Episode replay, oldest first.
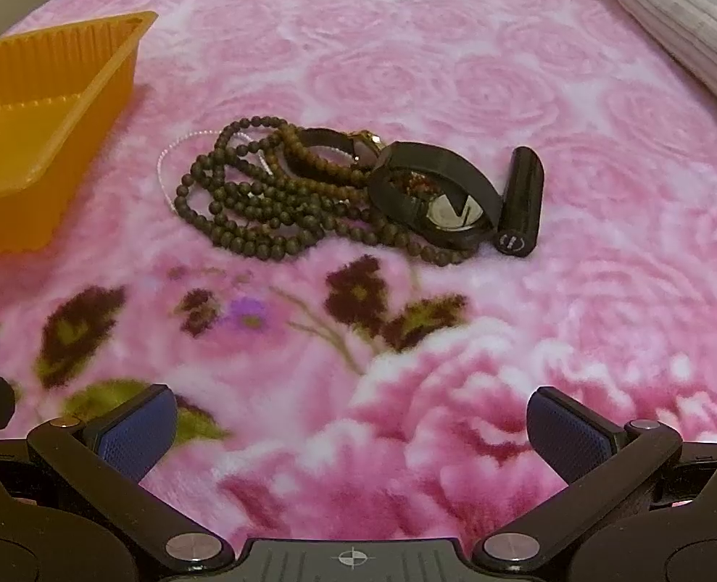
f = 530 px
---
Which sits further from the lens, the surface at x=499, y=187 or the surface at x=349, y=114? The surface at x=349, y=114.
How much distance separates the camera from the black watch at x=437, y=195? 28.9 cm.
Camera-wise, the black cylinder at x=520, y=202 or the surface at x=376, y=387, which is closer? The surface at x=376, y=387.
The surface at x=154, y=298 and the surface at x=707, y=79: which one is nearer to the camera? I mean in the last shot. The surface at x=154, y=298.
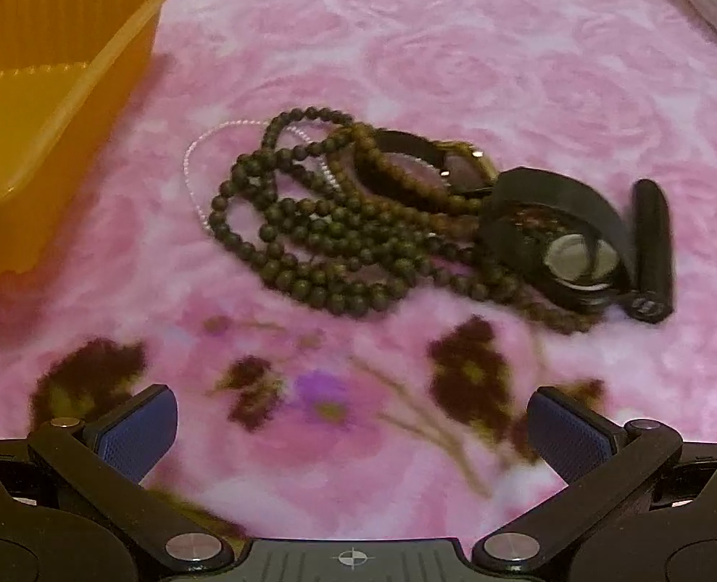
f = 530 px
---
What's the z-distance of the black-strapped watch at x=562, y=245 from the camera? 21.5 cm.
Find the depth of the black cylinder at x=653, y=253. 21.2 cm.
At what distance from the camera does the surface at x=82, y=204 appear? 23.9 cm.
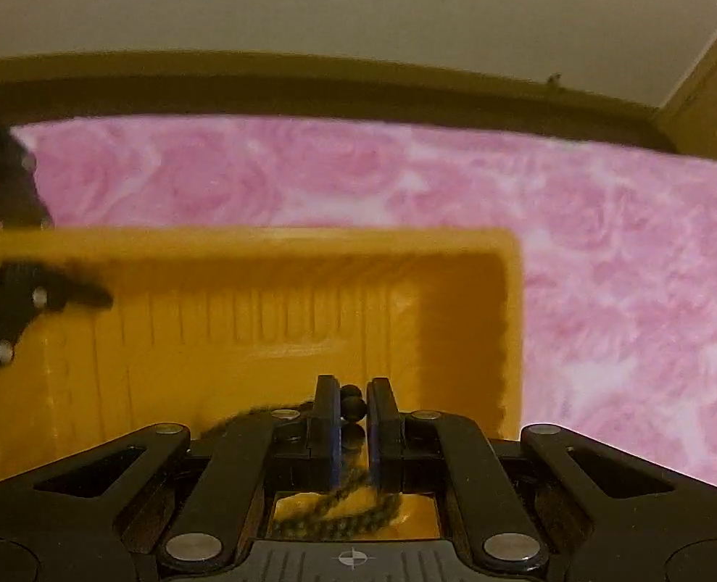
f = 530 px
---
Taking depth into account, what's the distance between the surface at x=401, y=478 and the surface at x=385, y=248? 14.9 cm.
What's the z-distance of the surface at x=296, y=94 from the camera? 141.7 cm.
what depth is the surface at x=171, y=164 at 38.3 cm.
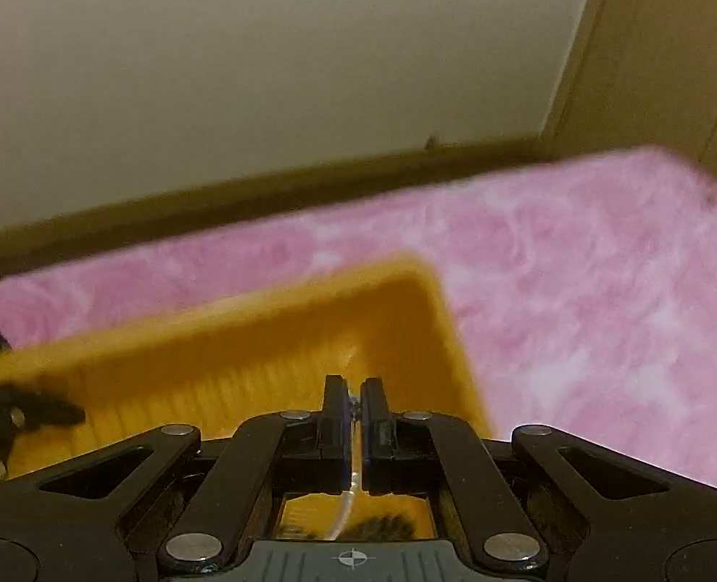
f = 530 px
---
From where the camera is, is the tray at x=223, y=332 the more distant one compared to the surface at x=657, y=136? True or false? False.
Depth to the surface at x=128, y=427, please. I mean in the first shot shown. 10.1 cm.
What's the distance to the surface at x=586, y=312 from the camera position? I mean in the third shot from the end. 20.5 cm.
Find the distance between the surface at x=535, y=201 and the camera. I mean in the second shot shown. 19.5 cm.
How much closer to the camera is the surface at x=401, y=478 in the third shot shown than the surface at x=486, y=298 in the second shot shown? 11.7 cm.
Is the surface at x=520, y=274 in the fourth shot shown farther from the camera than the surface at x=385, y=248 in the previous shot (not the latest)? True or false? True.
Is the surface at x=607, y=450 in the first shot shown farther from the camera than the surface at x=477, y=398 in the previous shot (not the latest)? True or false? False.
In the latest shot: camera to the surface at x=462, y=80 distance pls 178.6 cm.
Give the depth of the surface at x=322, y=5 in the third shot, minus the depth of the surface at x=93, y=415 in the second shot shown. 107.4 cm.
